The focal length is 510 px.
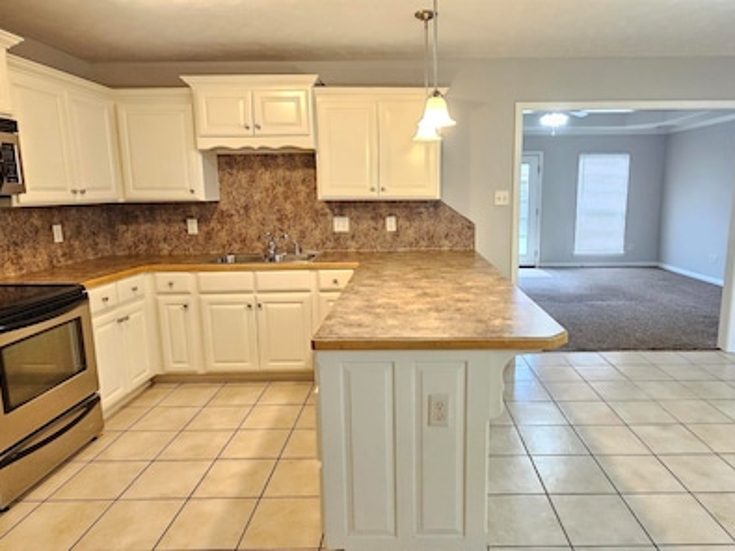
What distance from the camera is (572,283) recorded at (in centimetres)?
704

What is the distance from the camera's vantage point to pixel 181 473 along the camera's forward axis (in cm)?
251

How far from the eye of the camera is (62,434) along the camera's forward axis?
256 centimetres

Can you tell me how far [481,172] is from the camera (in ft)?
12.5

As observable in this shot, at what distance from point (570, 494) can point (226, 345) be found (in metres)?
2.38

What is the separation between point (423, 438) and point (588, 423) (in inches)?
61.0

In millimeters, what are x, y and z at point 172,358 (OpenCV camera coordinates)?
(-1318, 566, 3615)

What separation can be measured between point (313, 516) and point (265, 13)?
2511mm

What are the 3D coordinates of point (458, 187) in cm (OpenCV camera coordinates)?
(71, -68, 385)

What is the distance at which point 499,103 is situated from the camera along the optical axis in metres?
3.71

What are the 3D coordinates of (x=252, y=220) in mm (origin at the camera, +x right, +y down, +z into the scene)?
(-867, -420, 4001)

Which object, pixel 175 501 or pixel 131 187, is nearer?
pixel 175 501

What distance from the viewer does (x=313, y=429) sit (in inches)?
113

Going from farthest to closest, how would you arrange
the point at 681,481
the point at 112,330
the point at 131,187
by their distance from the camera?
the point at 131,187
the point at 112,330
the point at 681,481

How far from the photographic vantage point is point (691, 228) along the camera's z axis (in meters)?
7.45

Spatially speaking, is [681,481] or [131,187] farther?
[131,187]

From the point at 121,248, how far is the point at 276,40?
200cm

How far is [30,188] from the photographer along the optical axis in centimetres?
289

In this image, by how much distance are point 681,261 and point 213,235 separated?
7.18 meters

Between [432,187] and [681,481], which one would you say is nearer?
[681,481]

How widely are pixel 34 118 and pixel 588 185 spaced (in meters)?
7.84

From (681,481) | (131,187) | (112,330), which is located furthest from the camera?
(131,187)

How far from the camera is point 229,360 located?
11.9 ft
